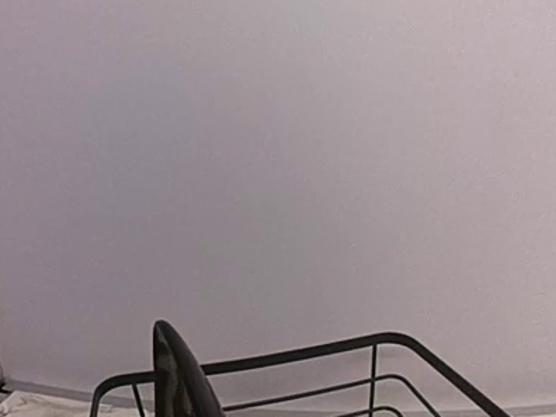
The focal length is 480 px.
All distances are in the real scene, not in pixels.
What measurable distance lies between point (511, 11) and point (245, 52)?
253 mm

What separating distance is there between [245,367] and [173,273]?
16.4cm

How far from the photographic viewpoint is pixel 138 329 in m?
0.50

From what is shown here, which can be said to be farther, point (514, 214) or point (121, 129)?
point (121, 129)

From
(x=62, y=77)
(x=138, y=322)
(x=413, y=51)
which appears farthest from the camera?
(x=138, y=322)

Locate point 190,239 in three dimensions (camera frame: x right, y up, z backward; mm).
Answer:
(-87, -30, -473)

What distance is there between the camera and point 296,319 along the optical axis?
1.554 ft

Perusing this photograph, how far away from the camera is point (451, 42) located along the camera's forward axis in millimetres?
403

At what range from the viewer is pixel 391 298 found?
456 millimetres

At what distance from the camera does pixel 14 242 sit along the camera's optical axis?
0.51m

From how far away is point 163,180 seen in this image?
465 mm

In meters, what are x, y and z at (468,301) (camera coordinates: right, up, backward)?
(0.188, -0.088, -0.446)

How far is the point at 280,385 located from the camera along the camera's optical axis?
487mm

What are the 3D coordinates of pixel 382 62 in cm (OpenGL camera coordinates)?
(9.5, 13.1, -41.6)

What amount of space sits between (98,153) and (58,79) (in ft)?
0.31

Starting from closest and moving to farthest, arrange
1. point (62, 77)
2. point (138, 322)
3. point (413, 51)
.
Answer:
point (413, 51) < point (62, 77) < point (138, 322)

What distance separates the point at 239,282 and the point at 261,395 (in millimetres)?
129

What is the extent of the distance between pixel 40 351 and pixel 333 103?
1.474ft

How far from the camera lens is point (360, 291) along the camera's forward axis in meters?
0.46

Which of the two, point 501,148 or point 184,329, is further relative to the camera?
point 184,329

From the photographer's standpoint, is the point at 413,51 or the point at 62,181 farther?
the point at 62,181

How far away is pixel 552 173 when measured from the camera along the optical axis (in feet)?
1.35

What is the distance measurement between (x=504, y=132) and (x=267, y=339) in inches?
12.11
